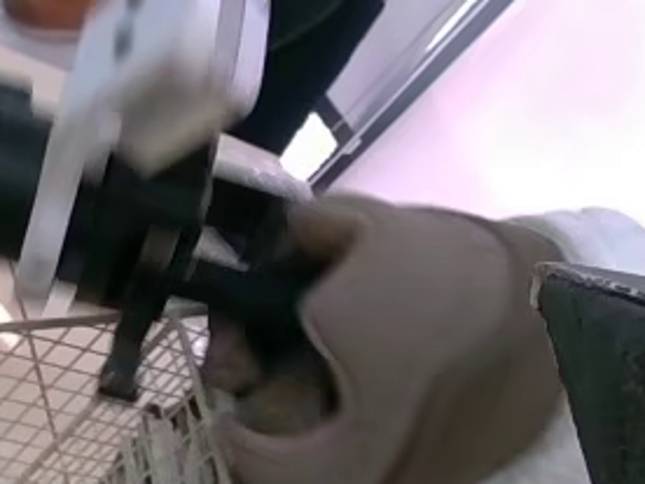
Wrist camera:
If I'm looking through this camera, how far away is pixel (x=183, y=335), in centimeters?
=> approx. 29.5 cm
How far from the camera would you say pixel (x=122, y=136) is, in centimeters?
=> approx. 21.5 cm
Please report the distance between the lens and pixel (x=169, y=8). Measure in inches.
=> approx. 7.9 in
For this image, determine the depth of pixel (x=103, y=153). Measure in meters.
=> approx. 0.219 m
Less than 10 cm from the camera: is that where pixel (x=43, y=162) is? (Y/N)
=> N
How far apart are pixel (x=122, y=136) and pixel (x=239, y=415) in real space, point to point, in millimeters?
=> approx. 97 mm
